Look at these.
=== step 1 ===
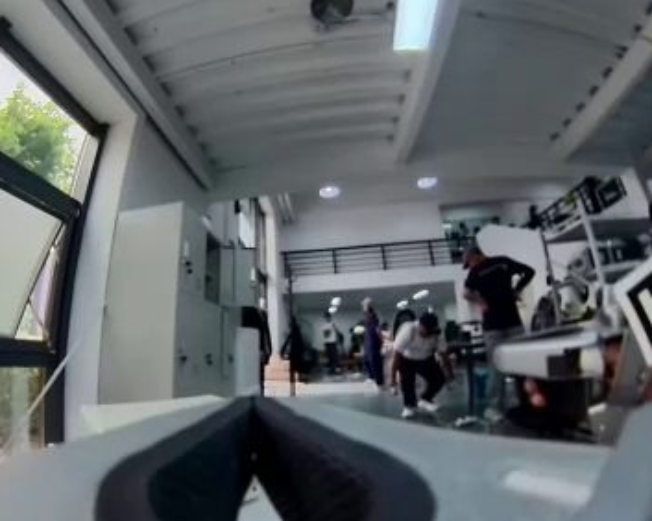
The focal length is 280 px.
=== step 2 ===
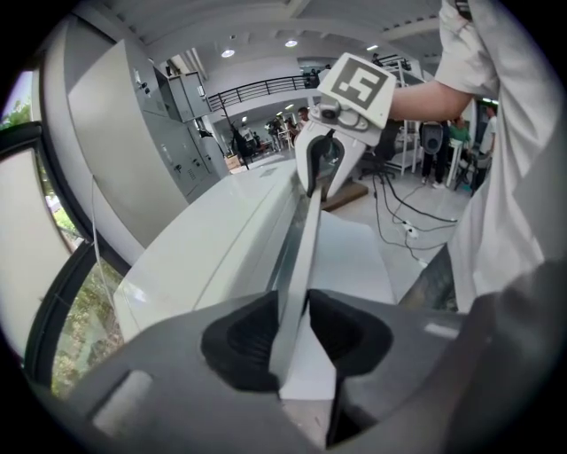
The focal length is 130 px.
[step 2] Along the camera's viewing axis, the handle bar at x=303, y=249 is 0.4 ft out.
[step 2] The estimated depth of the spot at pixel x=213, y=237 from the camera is 0.4 ft.
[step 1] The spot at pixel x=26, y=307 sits 3.0 ft from the camera.
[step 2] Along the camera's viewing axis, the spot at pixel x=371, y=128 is 0.4 ft out.
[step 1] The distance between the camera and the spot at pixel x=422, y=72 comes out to 5.5 ft.
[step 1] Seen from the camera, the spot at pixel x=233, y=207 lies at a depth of 11.3 ft.
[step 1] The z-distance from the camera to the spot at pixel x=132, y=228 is 3.8 ft.
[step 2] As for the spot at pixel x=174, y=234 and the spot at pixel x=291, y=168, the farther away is the spot at pixel x=291, y=168.
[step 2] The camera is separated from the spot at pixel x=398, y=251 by 3.3 ft.
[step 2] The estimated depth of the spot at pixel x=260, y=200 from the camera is 0.5 ft.
